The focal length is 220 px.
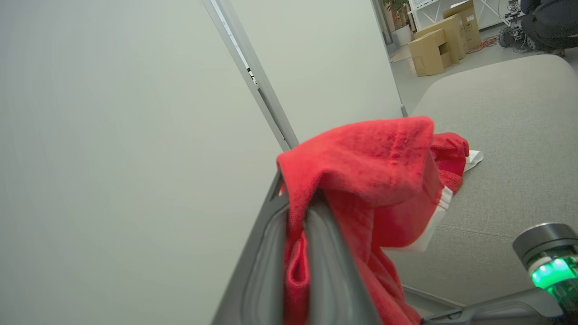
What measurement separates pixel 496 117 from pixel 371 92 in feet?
2.043

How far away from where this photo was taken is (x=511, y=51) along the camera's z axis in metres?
1.989

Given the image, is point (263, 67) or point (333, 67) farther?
point (333, 67)

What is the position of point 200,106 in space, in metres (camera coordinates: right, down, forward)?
(-0.261, -0.190, 0.629)

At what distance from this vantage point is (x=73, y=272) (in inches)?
17.99

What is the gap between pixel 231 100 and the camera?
69.3 cm

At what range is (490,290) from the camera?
1.437 ft

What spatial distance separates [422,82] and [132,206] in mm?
2847

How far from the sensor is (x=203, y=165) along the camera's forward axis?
0.644 m

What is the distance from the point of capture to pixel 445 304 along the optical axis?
0.563 metres

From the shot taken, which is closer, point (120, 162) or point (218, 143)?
point (120, 162)

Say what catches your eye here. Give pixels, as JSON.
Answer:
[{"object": "garment", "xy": [375, 167]}]

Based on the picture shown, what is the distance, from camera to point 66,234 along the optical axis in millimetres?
447

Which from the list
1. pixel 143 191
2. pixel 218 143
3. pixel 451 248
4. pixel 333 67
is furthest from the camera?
pixel 333 67

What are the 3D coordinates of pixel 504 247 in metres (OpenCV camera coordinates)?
(0.408, 0.145, 0.396)

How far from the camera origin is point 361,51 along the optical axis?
1.108 m

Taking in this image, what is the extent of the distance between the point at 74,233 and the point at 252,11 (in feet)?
2.615

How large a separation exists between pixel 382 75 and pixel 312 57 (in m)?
0.552
